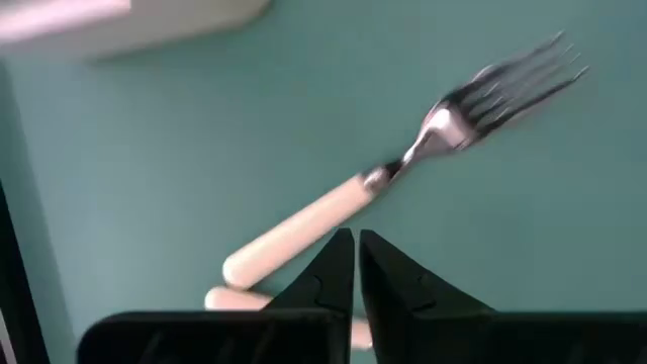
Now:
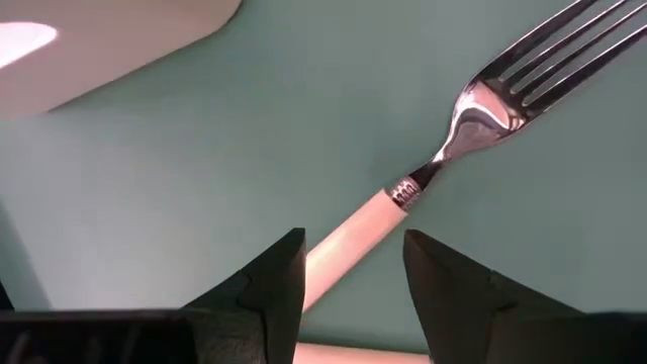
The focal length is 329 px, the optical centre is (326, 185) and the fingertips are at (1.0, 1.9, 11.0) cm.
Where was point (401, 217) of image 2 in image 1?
[370, 198]
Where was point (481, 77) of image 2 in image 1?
[449, 99]
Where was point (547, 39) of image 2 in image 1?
[500, 75]
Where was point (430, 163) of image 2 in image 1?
[400, 158]
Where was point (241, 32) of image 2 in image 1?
[264, 27]
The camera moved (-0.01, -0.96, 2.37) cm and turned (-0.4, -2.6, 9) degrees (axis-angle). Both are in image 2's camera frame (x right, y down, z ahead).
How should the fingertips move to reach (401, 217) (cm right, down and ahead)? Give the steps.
Match in image 1: (370, 198)
Lens distortion: small
Corrected for the turn = (370, 198) rotated by (0.4, 2.6, -9) degrees = (387, 188)
Shift in y = 188 − 217 = -29 px
Pixels from centre = 188 − 185 = 3 px
Depth = (focal length × move down − pixels from centre × move ahead) / shift = (329 × (-0.96) − 3 × 2.37) / (-29) = (-315.84 − 7.11) / (-29) = -322.95 / (-29) = 11.1 cm
Right of the camera = (x − centre x) × depth / focal length = (401 − 326) × 11.1 / 329 = 2.5 cm
Down from the camera = (y − centre y) × depth / focal length = (217 − 185) × 11.1 / 329 = 1.1 cm
From the fingertips = (right, down, depth) − fingertips = (2.5, 1.1, 11.1) − (1.0, 1.9, 11.0) = (1.5, -0.8, 0.1) cm
Is that point where the fingertips would close? yes
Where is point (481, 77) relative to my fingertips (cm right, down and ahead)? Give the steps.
Match in image 1: (449, 99)
Lens distortion: small
Corrected for the turn = (449, 99) rotated by (0.4, 2.6, -9) degrees = (451, 75)
Shift in x = 451 − 481 = -30 px
Pixels from centre = 451 − 326 = 125 px
Depth = (focal length × move right − pixels from centre × move ahead) / shift = (329 × (-0.01) − 125 × 2.37) / (-30) = (-3.29 − 296.25) / (-30) = -299.54 / (-30) = 10.0 cm
Right of the camera = (x − centre x) × depth / focal length = (481 − 326) × 10.0 / 329 = 4.7 cm
Down from the camera = (y − centre y) × depth / focal length = (77 − 185) × 10.0 / 329 = -3.3 cm
From the fingertips = (right, down, depth) − fingertips = (4.7, -3.3, 10.0) − (1.0, 1.9, 11.0) = (3.7, -5.2, -1.0) cm
Is that point where the fingertips would close? no
